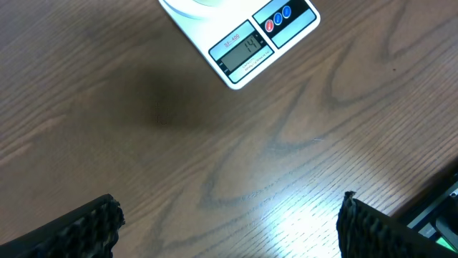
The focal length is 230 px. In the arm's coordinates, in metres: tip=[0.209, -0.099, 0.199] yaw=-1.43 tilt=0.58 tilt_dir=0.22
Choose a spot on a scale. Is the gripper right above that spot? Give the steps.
Scale: at (242, 31)
Where the gripper would land: (237, 174)
Gap right in the image: about 0.004 m
Gap up in the image: about 0.181 m
Image right, in the arm's axes = (cos(yaw), sin(yaw)) = (cos(-1.43), sin(-1.43)) = (0.140, -0.990)
Image up, in the arm's axes = (-sin(yaw), cos(yaw)) = (0.990, 0.140)
Move = gap right * image right + gap up * image up = 0.004 * (0.140, -0.990) + 0.181 * (0.990, 0.140) = (0.180, 0.021) m
Target = tip + move = (0.209, -0.099) + (0.180, 0.021) = (0.389, -0.078) m
Length of the move = sqrt(0.180^2 + 0.021^2) = 0.181 m
Lined up (within 0.02 m)? 0.181 >= 0.02, so no
